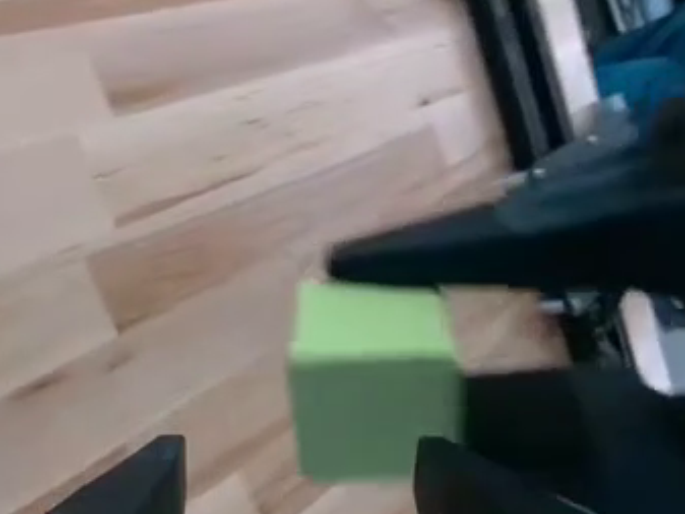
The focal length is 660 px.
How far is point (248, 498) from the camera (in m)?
0.335
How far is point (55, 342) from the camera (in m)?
0.277
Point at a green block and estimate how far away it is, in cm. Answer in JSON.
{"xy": [372, 350], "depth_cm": 12.2}
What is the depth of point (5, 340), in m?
0.264
